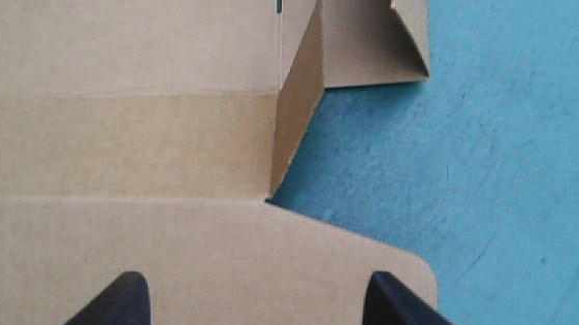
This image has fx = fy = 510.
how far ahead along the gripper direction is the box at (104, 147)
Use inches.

Something like 9.5 inches.

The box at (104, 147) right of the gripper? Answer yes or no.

no

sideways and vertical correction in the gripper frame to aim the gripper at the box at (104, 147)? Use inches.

It's 4.1 inches to the left and 1.5 inches down in the gripper's frame.

